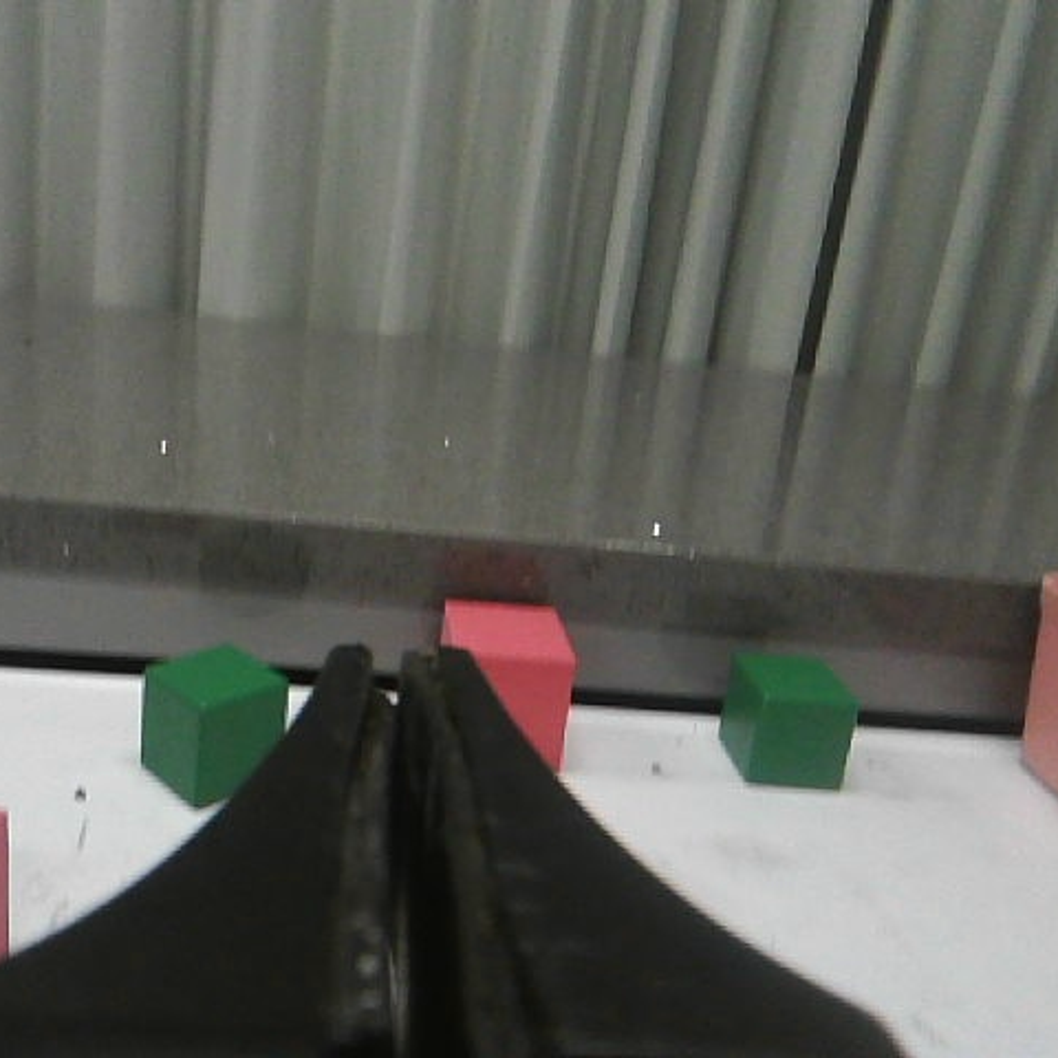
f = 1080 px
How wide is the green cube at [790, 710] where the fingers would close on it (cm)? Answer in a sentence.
I'd put it at 6.3cm.
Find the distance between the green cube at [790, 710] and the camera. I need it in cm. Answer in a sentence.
The green cube at [790, 710] sits about 53.3cm away.
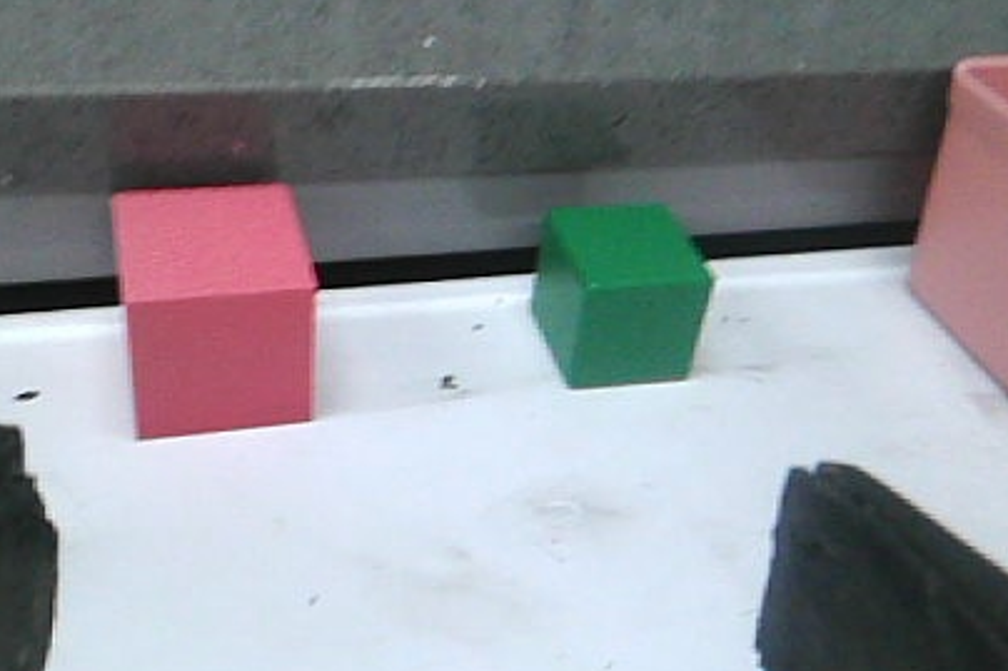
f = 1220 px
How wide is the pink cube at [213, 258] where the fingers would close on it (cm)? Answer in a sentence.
I'd put it at 5.7cm.
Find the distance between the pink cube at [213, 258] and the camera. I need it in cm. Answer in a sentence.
The pink cube at [213, 258] sits about 39.3cm away.
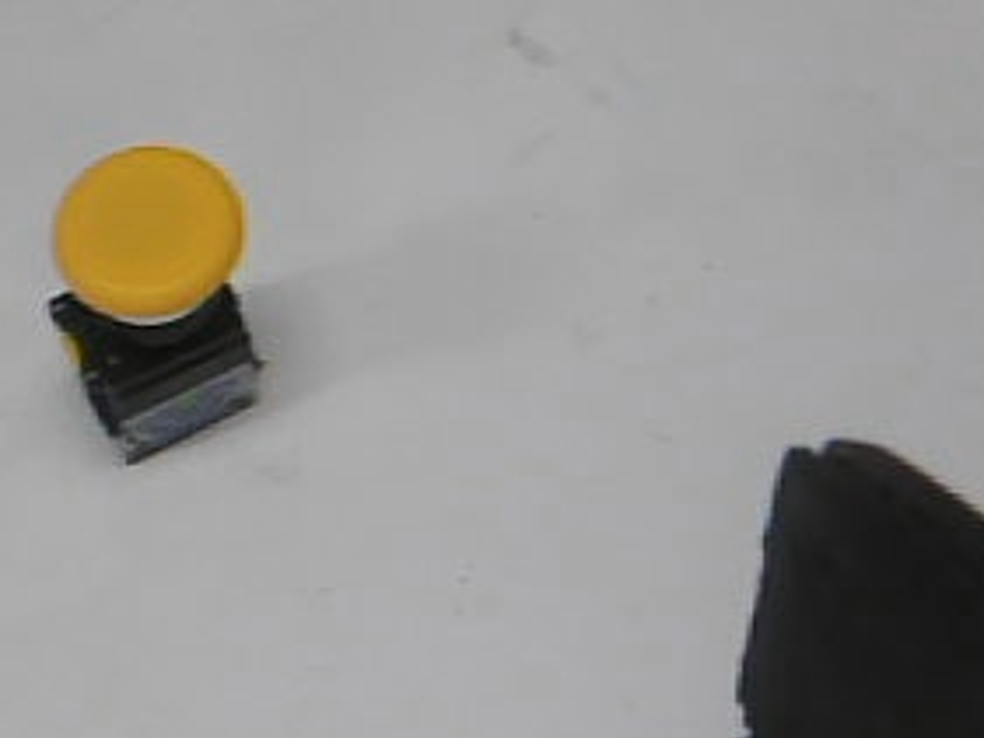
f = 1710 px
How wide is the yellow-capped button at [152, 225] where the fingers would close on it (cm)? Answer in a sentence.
I'd put it at 3.7cm.
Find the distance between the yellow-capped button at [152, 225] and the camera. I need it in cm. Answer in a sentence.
The yellow-capped button at [152, 225] sits about 33.5cm away.
